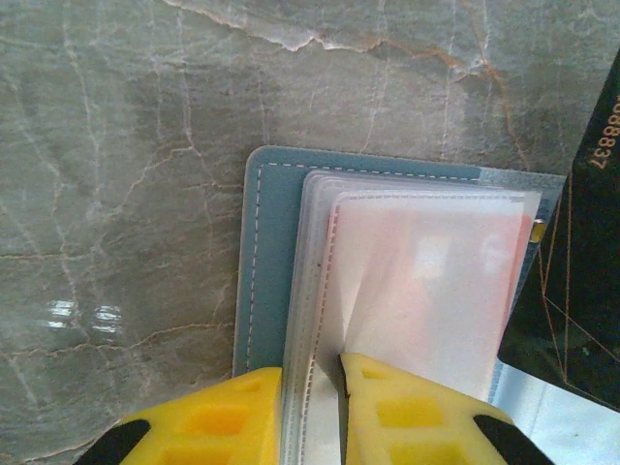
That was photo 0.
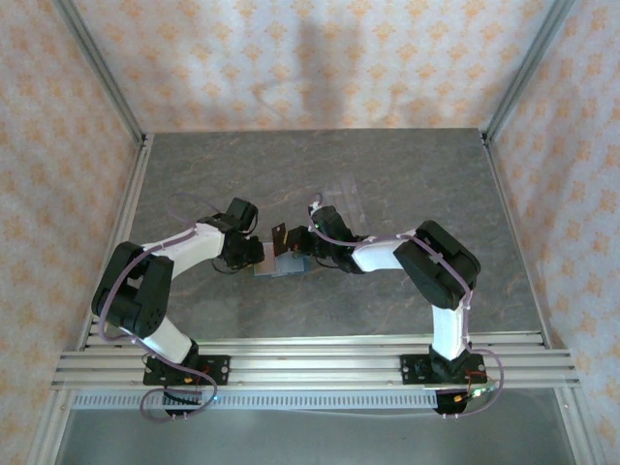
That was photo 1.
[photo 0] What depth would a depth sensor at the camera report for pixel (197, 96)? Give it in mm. 80 millimetres.
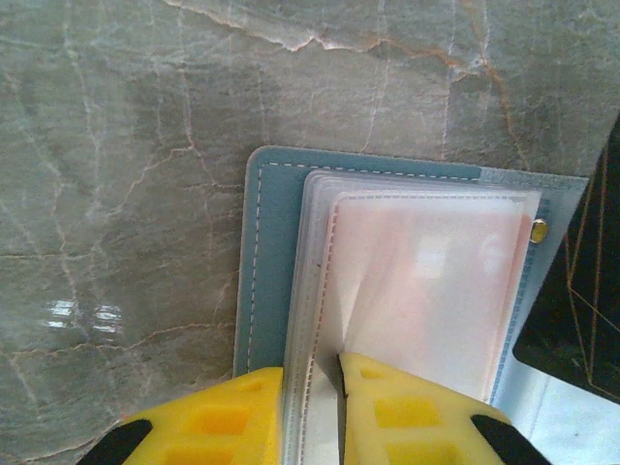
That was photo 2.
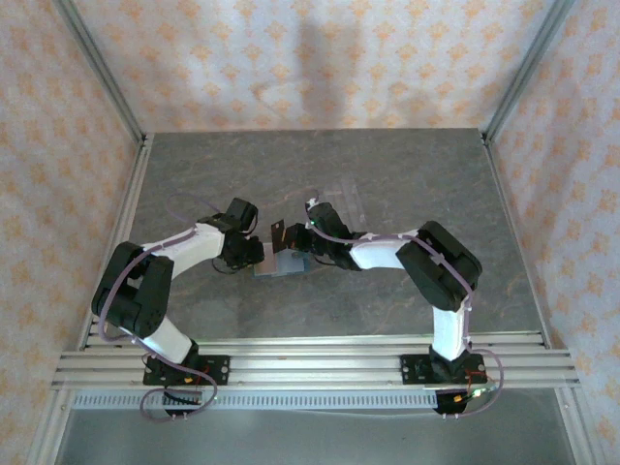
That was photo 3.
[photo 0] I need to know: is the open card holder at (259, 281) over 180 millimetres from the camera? Nope.
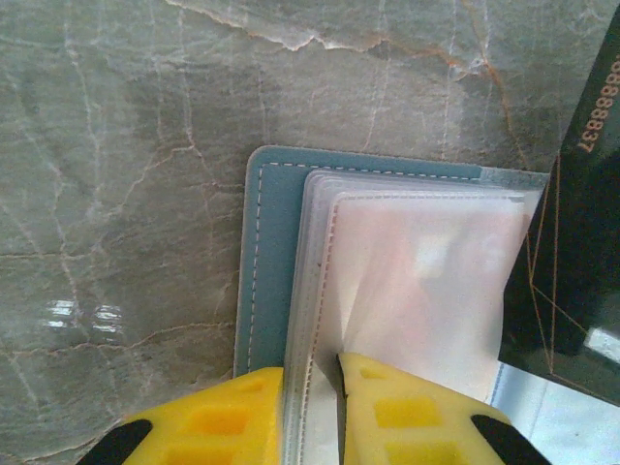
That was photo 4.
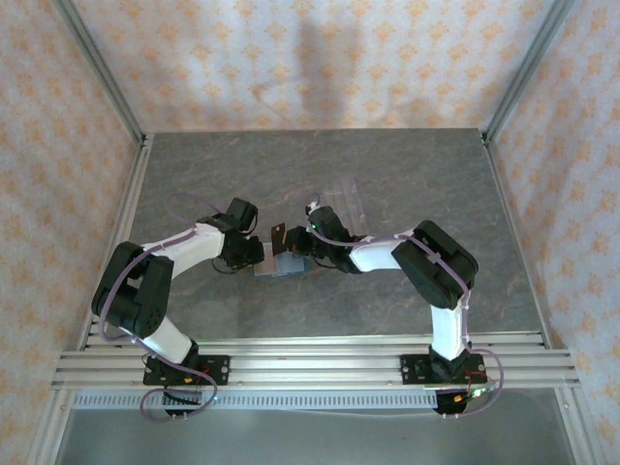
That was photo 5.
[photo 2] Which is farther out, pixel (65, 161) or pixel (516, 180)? Pixel (516, 180).
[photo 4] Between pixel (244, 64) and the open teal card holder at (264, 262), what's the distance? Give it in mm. 44 millimetres.
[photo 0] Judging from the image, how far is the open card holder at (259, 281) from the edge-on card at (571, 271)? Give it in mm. 74 millimetres.
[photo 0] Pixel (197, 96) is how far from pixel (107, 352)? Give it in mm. 63 millimetres.
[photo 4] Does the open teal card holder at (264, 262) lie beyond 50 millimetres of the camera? Yep.
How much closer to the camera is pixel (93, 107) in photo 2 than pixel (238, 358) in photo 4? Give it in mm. 21 millimetres.
